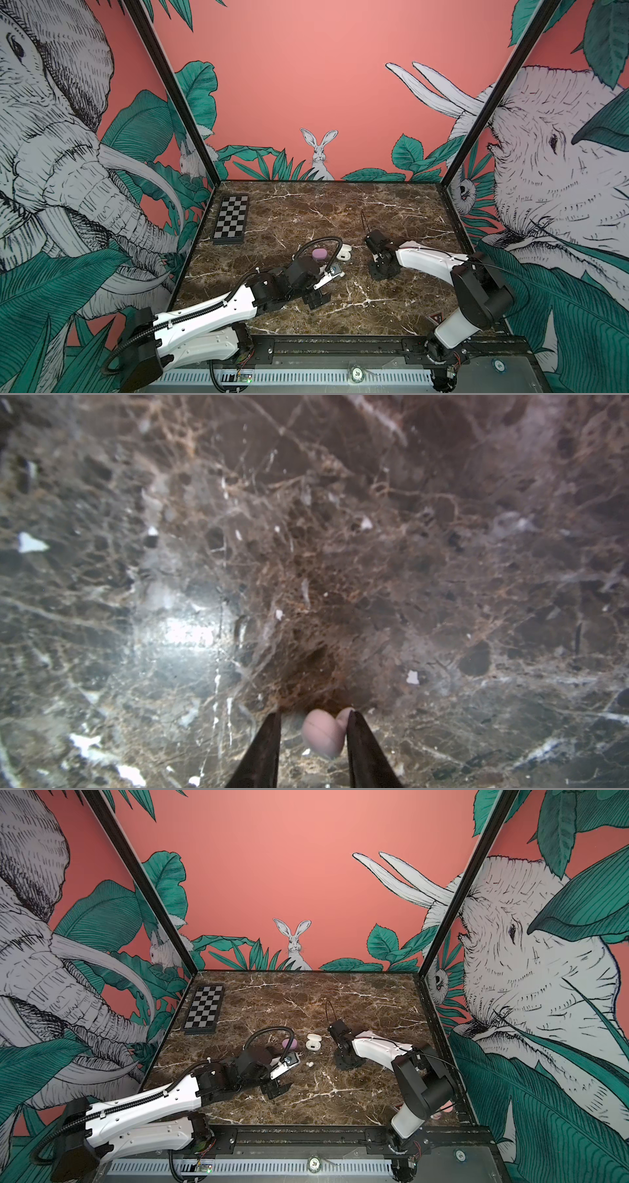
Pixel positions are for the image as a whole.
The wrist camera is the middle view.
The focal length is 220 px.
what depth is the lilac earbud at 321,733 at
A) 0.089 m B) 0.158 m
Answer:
A)
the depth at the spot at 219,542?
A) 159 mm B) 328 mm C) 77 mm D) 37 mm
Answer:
C)
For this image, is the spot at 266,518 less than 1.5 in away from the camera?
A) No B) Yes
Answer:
A)
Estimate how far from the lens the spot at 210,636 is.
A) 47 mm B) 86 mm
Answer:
B)
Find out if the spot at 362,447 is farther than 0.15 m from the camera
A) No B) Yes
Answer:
A)
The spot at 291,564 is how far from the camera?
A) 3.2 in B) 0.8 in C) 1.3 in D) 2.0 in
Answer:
A)
